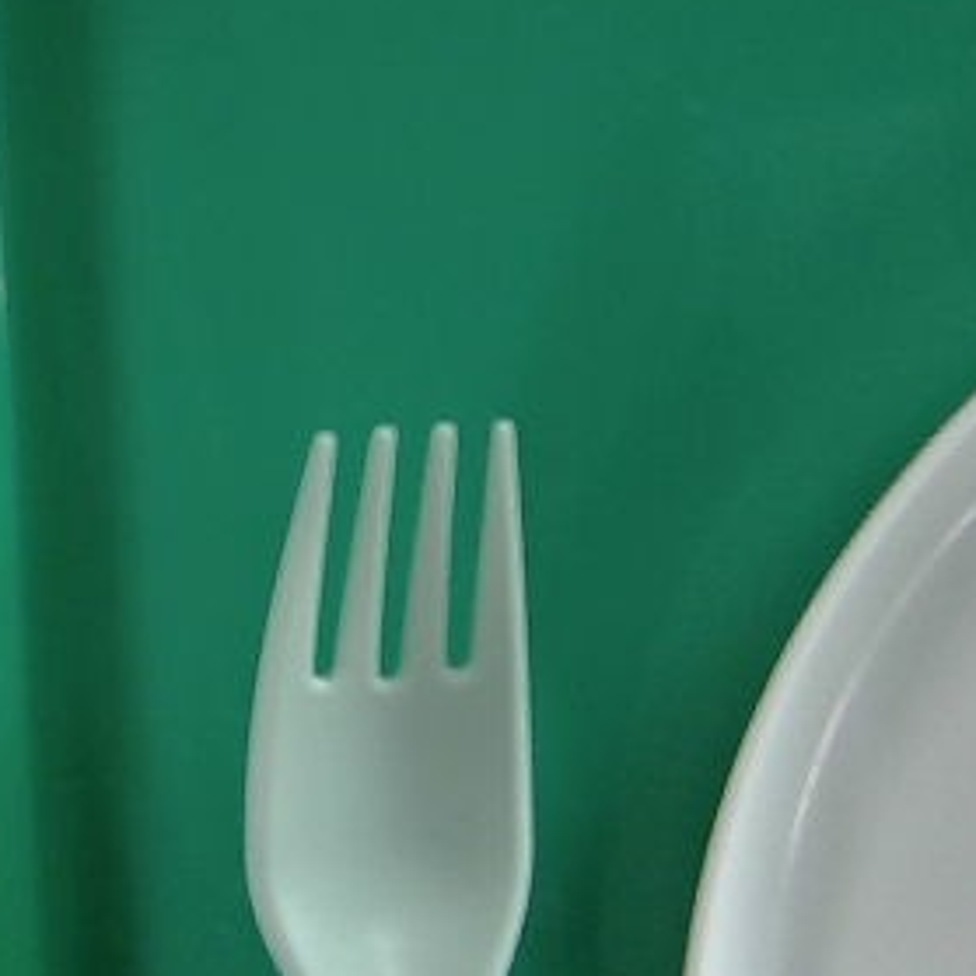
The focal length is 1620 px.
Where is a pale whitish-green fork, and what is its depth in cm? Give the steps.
Location: (386, 788)
Edge pixels: (246, 846), (529, 846)
Size in the image = 529 - 246 = 283 px
Physical size ≈ 2.6 cm
Distance = focal length × physical size / size in the image = 1620 × 2.6 / 283 = 14.9 cm
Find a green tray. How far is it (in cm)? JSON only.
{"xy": [645, 26], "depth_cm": 17.2}
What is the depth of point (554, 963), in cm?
17.8
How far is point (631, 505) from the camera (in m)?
0.175
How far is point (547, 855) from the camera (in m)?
0.177
